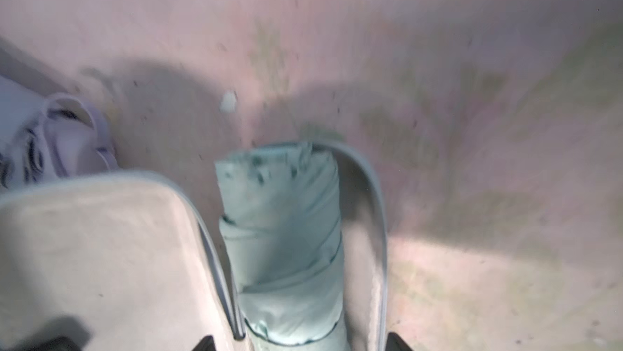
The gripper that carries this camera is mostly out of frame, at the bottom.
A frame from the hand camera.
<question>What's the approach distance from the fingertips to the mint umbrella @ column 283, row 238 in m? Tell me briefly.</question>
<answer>Approx. 0.019 m.</answer>
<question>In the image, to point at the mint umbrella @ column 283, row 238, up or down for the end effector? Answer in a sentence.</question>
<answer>Nudge it up.</answer>
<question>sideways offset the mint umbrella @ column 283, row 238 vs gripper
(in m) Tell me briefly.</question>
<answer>0.006 m to the left, approximately.</answer>
